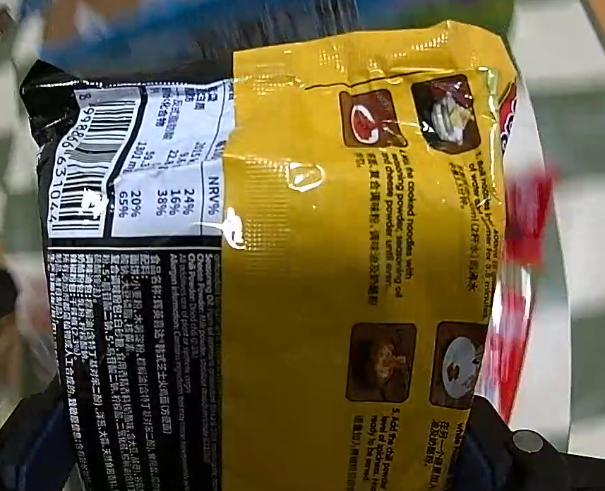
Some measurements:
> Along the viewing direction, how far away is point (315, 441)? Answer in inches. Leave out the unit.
3.2
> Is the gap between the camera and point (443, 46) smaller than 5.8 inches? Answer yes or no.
yes
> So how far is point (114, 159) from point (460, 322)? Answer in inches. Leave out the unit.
2.9
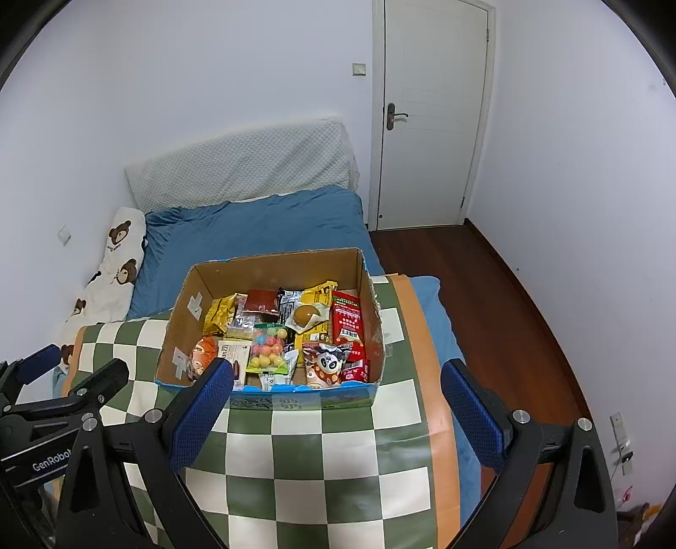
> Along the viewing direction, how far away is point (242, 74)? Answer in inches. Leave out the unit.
40.6
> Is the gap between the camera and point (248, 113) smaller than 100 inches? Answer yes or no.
yes
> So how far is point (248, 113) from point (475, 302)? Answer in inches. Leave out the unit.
69.4
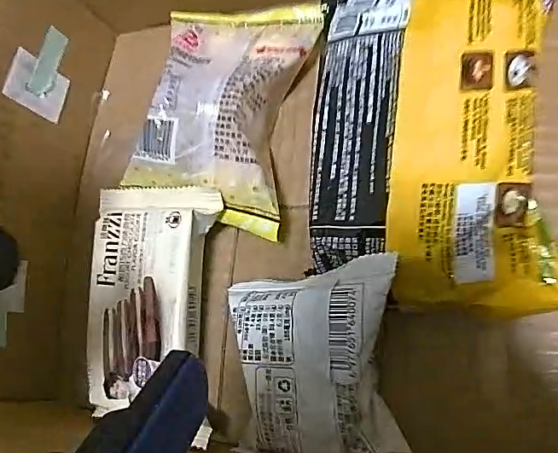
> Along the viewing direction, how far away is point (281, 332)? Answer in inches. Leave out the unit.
8.1
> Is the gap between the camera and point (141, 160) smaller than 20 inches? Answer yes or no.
yes
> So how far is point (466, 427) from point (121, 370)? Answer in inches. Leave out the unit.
6.2
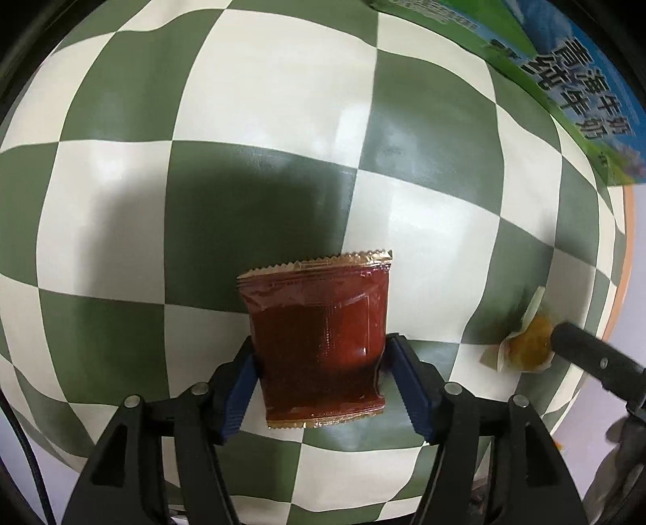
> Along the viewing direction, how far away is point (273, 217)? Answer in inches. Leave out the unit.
3.9
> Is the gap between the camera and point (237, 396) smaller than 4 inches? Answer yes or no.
yes
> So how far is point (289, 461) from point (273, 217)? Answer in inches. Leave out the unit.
5.6
